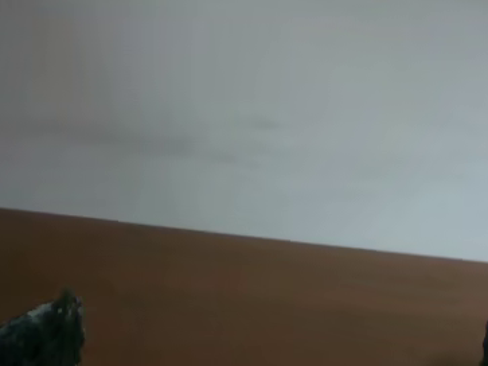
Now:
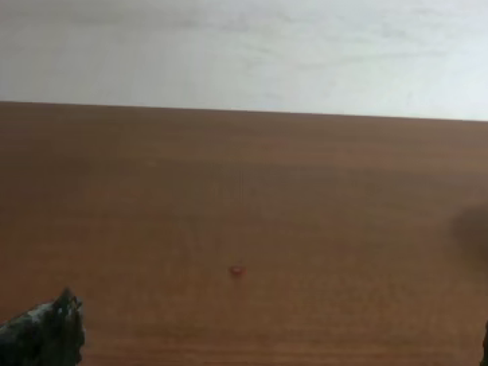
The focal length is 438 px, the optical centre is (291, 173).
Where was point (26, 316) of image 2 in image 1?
on the gripper
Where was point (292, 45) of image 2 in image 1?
[272, 175]
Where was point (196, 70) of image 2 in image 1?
[179, 191]
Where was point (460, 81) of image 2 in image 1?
[429, 219]
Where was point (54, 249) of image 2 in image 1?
out of view
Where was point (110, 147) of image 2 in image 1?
[83, 265]
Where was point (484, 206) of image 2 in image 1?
[450, 355]
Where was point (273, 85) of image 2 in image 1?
[252, 210]
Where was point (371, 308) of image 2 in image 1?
out of view
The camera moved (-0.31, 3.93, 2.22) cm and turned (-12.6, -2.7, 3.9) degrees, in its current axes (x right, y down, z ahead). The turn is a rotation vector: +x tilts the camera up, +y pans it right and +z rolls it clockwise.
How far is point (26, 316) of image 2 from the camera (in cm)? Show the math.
In image 1: it moves with the camera, so can't triangulate
Depth ≈ 8.0 cm
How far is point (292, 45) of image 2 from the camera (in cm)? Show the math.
In image 1: (272, 175)
Lens distortion: small
With the camera's turn undone = (272, 175) rotated by (12.6, 2.7, -3.9) degrees = (289, 78)
Disparity in y = 78 - 45 = 33 px
Pixels from centre = 78 - 173 = -95 px
Depth = (focal length × move down - pixels from centre × move ahead) / disparity = (438 × 3.93 - (-95) × 2.22) / 33 = (1721.34 - (-210.9)) / 33 = 1932.24 / 33 = 58.6 cm
